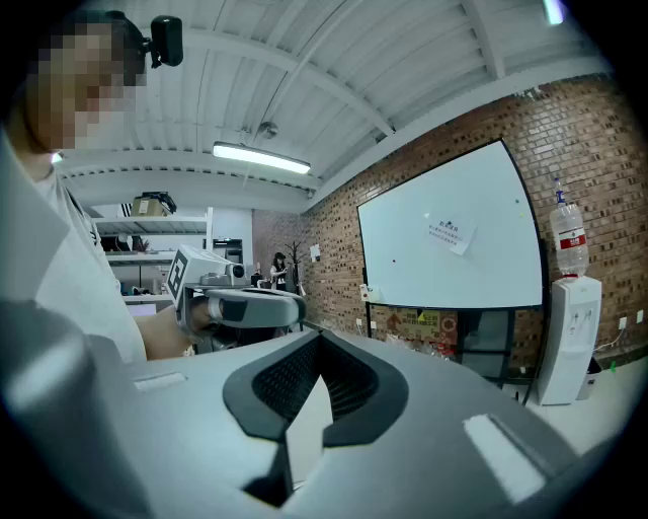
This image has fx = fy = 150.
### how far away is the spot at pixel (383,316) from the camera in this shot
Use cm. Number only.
142.9

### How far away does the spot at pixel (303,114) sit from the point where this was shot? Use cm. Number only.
136.2

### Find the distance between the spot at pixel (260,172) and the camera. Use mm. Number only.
2198

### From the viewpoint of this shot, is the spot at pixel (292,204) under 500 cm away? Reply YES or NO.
YES

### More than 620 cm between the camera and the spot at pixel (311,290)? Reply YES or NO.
NO

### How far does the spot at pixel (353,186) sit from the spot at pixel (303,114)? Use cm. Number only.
113.3

